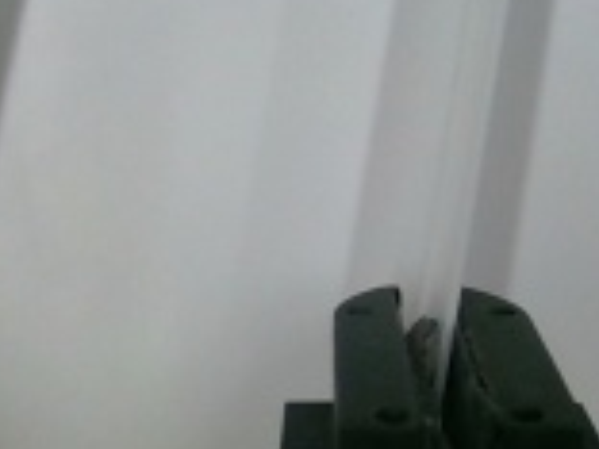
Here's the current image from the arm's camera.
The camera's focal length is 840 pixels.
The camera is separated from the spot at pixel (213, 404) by 17.2 cm.
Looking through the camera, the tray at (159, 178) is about 19.0 cm away.
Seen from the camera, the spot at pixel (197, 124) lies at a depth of 19.3 cm.
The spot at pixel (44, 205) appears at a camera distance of 18.9 cm.
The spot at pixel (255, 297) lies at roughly 17.9 cm from the camera.
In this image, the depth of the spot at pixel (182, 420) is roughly 17.1 cm.
